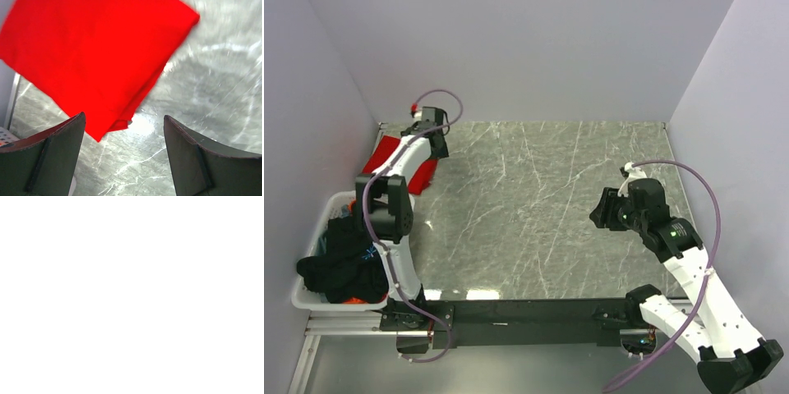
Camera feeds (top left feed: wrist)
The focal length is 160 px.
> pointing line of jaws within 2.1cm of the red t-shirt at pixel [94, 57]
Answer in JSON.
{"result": false}
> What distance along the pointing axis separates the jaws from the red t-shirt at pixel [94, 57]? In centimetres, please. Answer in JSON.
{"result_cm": 9.7}
